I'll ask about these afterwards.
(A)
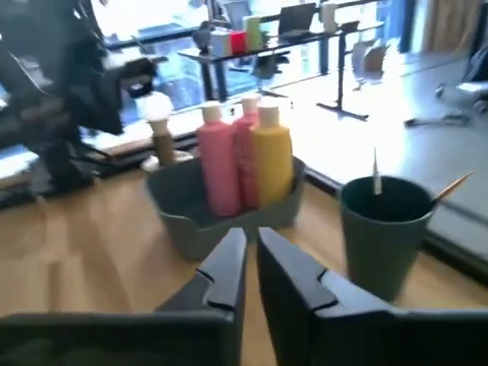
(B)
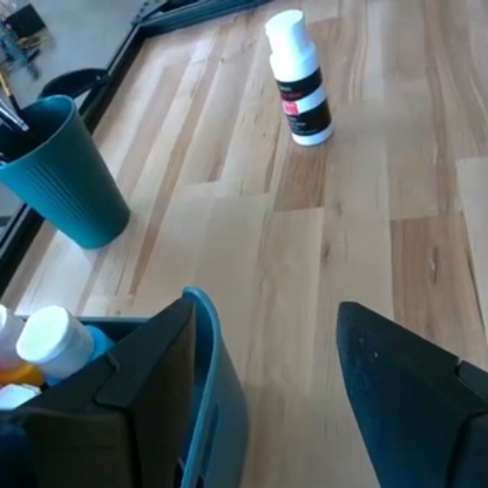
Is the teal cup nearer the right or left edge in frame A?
right
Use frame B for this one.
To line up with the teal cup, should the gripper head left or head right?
left
